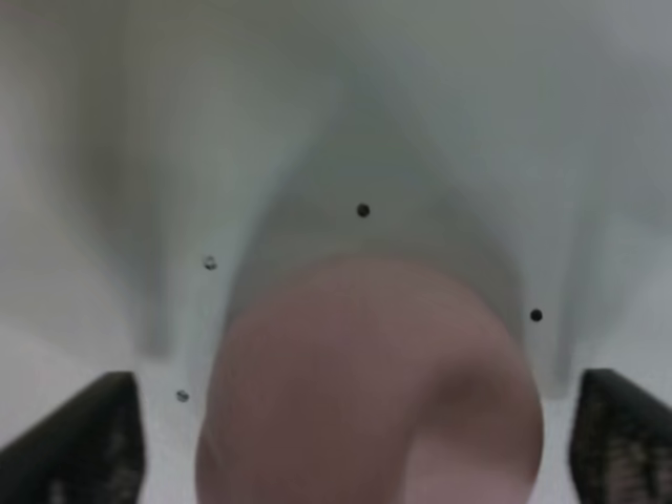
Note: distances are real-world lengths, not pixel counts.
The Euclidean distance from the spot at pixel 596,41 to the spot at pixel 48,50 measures 10.5 cm.
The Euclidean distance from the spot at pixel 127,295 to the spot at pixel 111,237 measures 1.3 cm.
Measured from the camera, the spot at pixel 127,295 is 13.6 cm away.
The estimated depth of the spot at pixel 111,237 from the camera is 13.4 cm.
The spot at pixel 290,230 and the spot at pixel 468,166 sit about 3.9 cm from each other.
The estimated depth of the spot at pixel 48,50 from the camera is 12.5 cm.
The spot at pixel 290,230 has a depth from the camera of 13.3 cm.
